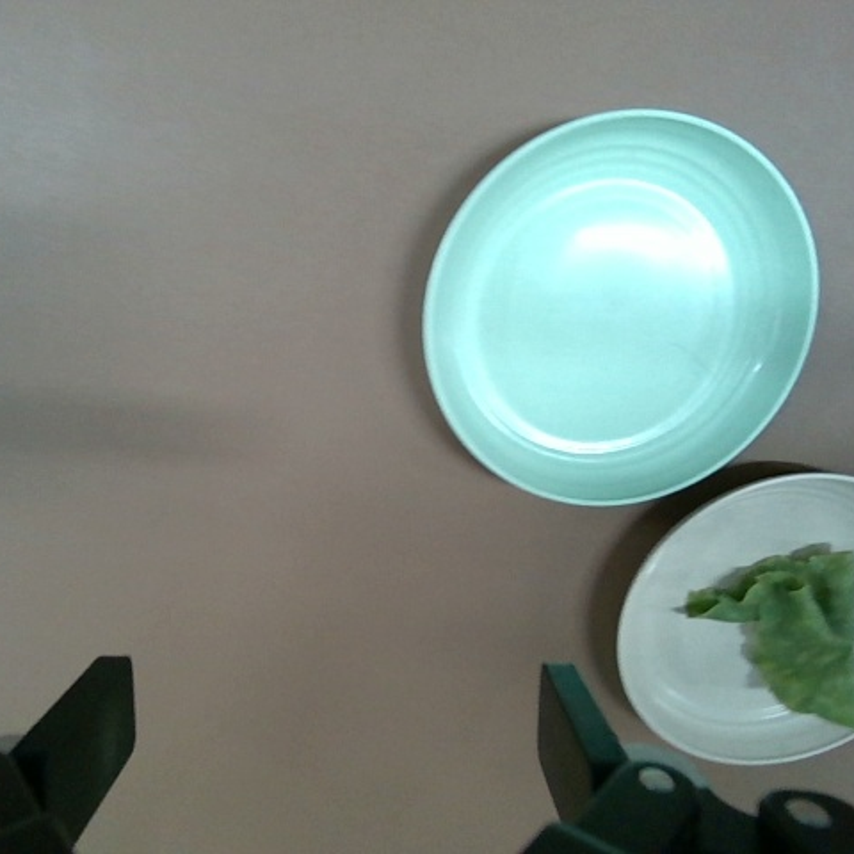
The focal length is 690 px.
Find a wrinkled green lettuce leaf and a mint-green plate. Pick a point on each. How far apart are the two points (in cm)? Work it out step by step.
Wrinkled green lettuce leaf: pixel (796, 596), depth ≈ 39.4 cm
Mint-green plate: pixel (621, 303), depth ≈ 36.2 cm
Offset in the image plane ≈ 19.8 cm
Depth offset = 39.4 − 36.2 = 3.2 cm
Total distance = √(offset in the image plane² + depth offset²) = √(19.8² + 3.2²) = 20.1 cm
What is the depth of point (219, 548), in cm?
40.7
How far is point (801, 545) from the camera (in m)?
0.411
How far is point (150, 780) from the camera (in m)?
0.457
